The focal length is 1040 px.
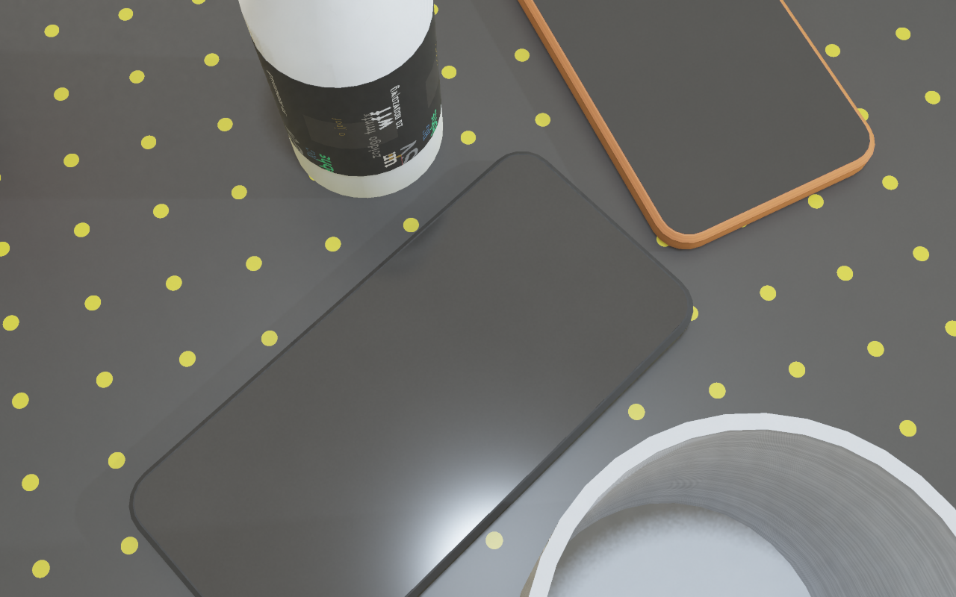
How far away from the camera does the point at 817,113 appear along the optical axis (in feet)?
1.02

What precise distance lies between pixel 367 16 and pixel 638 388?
127 mm

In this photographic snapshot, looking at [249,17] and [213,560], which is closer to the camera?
[249,17]

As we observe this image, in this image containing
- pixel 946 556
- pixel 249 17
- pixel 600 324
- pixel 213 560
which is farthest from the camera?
pixel 600 324

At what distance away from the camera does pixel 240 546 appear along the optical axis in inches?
10.66

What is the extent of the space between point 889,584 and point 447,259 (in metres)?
0.14

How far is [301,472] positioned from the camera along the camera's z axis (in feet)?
0.91

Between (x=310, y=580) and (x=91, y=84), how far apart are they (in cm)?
17.0

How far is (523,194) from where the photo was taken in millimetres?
303

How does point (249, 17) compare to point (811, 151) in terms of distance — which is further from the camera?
point (811, 151)

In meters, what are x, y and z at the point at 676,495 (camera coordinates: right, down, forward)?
(0.051, 0.051, 0.265)

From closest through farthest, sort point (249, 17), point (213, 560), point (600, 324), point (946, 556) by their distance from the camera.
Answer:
point (946, 556) < point (249, 17) < point (213, 560) < point (600, 324)

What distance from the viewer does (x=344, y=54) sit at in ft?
0.79

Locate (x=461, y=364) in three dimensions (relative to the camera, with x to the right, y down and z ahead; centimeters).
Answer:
(-0.5, 1.8, 28.6)

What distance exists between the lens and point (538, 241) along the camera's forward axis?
29.8cm

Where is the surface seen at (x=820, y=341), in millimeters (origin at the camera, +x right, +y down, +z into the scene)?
(98, 12, 296)

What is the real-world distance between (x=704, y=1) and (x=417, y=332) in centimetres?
14.0

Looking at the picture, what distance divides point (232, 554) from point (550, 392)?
9.4 cm

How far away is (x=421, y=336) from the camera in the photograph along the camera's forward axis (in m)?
0.29

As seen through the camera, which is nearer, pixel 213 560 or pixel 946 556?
pixel 946 556

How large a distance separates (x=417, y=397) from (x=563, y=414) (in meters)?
0.04

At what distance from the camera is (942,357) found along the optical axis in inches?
11.60

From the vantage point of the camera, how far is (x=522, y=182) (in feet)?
1.00
